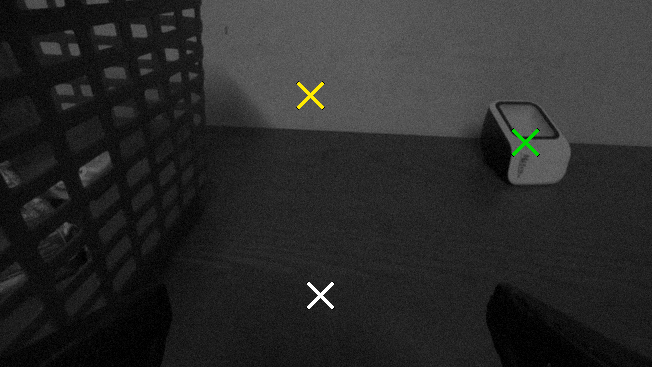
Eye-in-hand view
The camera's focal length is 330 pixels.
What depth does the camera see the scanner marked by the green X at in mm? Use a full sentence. The camera sees the scanner marked by the green X at a depth of 451 mm.
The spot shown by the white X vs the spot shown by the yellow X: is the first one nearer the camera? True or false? True
